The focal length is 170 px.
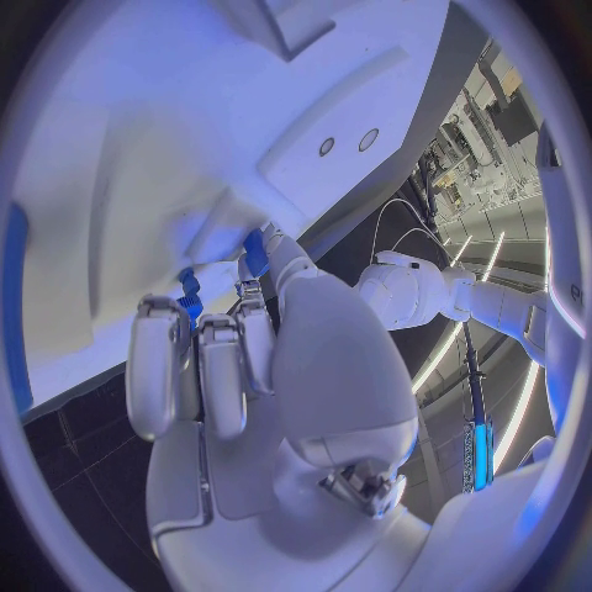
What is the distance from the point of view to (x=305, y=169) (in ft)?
0.34

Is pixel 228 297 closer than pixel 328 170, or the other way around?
pixel 328 170

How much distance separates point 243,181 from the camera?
88mm

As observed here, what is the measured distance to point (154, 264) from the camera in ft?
0.28

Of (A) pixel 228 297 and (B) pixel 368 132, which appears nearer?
(B) pixel 368 132

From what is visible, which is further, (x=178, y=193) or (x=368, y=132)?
(x=368, y=132)

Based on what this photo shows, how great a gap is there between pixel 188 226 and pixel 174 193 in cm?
2.6

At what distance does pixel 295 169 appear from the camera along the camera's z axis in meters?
0.10

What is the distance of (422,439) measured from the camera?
1.57 metres

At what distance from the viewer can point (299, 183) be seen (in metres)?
0.11

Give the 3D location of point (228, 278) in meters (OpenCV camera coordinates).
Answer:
(-0.079, -0.018, 0.203)

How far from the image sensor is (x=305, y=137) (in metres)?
0.08

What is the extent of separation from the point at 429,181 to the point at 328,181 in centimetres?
65.0

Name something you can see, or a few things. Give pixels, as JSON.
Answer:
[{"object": "board", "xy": [147, 149]}]

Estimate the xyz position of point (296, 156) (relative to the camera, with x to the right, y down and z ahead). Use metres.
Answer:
(0.003, -0.068, 0.087)

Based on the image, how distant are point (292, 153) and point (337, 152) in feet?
0.15

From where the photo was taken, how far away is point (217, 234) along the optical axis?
0.340ft

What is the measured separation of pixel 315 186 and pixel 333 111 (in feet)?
0.21
